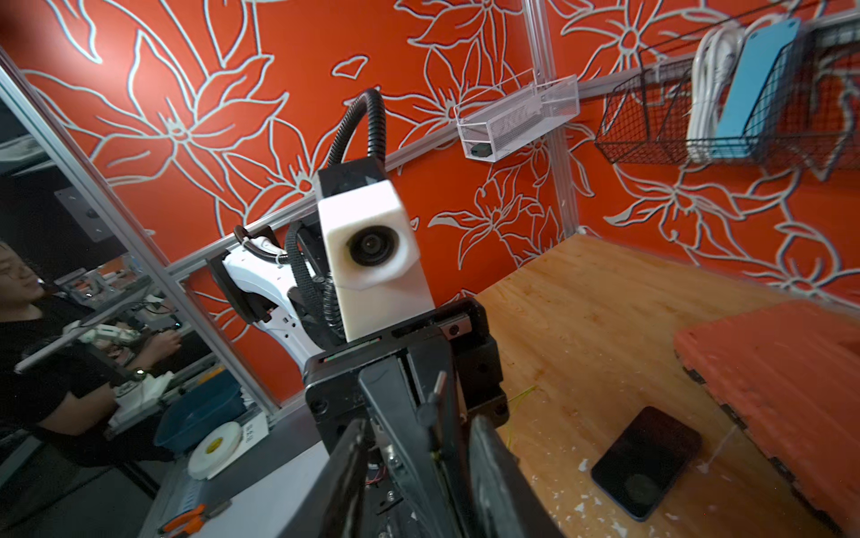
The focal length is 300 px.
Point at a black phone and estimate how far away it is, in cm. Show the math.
Location: (647, 462)
Endpoints: (613, 501), (680, 422)
Size in pixels = sqrt((680 - 613)^2 + (501 - 422)^2) = 104 px
Actual size ≈ 14.7 cm
Distance from the camera = focal length * actual size / size in pixels = 300 * 14.7 / 104 = 42.4 cm
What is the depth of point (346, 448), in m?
0.08
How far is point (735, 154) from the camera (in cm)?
41.2
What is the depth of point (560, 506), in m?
0.41
